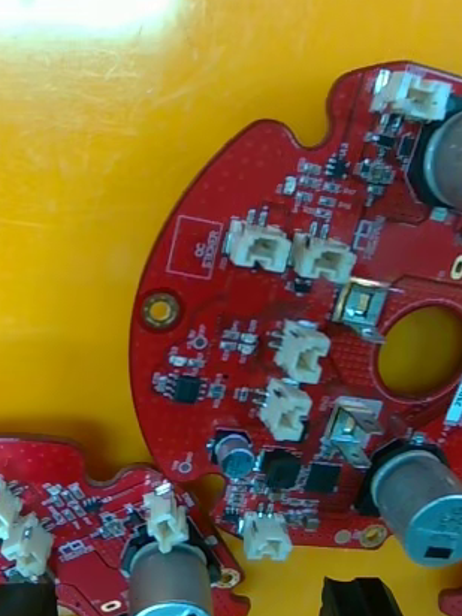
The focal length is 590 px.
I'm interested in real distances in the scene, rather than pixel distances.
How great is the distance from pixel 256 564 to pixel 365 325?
0.061 metres

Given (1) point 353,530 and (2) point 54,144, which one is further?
(1) point 353,530

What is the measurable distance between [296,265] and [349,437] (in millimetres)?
38

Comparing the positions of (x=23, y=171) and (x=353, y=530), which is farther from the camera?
(x=353, y=530)

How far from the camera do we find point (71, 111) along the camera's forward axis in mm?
96

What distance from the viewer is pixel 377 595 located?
9.8cm

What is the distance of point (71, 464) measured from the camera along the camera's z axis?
4.21 inches

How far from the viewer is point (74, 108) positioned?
9.6 centimetres

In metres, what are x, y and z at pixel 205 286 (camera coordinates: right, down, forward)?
(-0.004, -0.004, 0.097)

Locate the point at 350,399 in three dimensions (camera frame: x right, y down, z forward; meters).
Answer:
(0.022, 0.017, 0.111)

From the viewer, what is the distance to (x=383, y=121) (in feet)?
0.309

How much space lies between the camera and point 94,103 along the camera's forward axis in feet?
0.316

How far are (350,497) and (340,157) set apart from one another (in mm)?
67

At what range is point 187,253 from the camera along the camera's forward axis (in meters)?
0.095

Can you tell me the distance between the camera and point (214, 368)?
0.103 meters

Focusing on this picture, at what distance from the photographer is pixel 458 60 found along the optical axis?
0.100 metres

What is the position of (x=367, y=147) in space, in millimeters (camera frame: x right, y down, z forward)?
(21, -25, 95)

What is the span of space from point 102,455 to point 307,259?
0.193 feet
